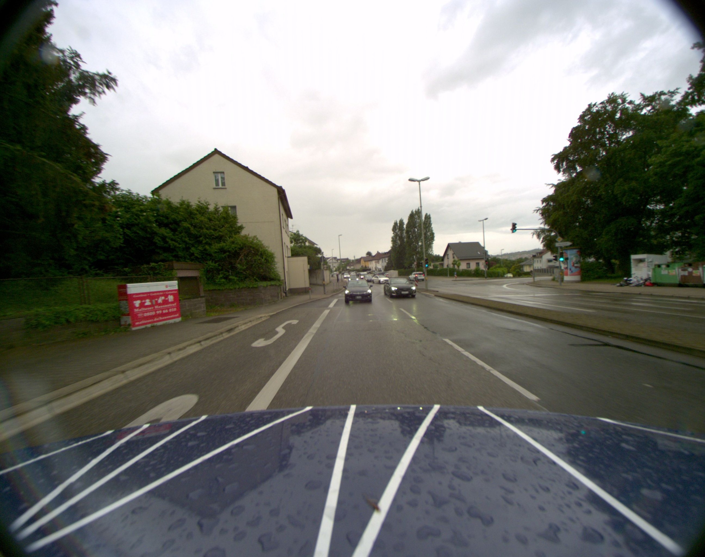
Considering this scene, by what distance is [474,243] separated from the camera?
230ft

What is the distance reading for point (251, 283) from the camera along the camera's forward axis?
1576 cm

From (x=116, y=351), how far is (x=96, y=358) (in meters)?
0.48

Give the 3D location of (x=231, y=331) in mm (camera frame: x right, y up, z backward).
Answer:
(-3850, -1586, -7793)

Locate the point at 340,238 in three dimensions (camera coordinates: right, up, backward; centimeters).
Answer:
(-303, 939, -5434)

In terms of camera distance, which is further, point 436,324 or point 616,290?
point 616,290

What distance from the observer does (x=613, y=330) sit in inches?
237

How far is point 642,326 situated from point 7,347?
16.9 meters

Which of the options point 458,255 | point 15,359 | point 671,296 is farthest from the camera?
point 458,255

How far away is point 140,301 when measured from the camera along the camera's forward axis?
8.49m

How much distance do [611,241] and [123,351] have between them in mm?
32234

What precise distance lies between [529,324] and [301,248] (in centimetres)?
3270

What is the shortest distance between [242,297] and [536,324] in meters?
14.8

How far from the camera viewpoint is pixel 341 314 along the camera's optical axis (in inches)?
452

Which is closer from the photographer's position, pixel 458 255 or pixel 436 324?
pixel 436 324

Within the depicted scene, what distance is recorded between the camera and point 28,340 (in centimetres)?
641

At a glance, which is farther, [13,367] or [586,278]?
[586,278]

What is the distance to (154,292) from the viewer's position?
893 centimetres

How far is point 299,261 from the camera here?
2604 centimetres

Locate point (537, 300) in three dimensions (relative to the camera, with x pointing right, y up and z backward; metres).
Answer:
(10.25, -1.07, -13.83)

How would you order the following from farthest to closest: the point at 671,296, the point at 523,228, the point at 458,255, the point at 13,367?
1. the point at 458,255
2. the point at 523,228
3. the point at 671,296
4. the point at 13,367

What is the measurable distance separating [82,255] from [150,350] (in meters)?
5.60

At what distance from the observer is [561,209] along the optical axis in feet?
91.6
